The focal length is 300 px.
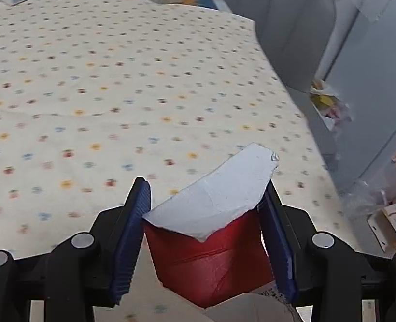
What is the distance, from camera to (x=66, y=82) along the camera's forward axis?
0.30 metres

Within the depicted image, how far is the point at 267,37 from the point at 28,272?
1.05 meters

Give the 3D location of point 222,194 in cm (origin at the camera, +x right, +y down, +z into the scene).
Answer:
(0.9, 1.2, 10.6)

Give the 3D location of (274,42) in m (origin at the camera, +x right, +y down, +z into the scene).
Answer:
(0.278, -0.417, 0.973)

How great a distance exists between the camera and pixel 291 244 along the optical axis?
0.08 metres

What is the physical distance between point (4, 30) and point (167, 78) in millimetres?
256

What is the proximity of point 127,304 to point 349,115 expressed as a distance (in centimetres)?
125.0

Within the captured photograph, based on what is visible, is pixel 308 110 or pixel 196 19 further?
pixel 308 110

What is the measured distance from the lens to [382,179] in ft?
3.56

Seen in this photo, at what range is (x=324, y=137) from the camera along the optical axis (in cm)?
88.9

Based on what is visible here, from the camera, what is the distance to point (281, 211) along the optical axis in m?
0.10

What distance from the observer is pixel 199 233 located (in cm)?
9.6

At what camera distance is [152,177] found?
0.25 meters

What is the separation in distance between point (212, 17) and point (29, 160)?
451 mm

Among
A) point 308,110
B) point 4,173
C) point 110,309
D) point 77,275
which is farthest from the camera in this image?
point 308,110

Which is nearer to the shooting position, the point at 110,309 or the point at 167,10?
the point at 110,309

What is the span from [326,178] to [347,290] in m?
0.27

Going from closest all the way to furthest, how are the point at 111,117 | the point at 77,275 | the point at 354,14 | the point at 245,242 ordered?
the point at 77,275, the point at 245,242, the point at 111,117, the point at 354,14

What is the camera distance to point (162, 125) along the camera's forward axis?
294 mm

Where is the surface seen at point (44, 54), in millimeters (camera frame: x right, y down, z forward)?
(-195, -127, 319)

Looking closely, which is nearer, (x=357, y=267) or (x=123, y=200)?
(x=357, y=267)

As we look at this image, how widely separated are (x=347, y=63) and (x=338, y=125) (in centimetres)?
28.8

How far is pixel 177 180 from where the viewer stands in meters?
0.25
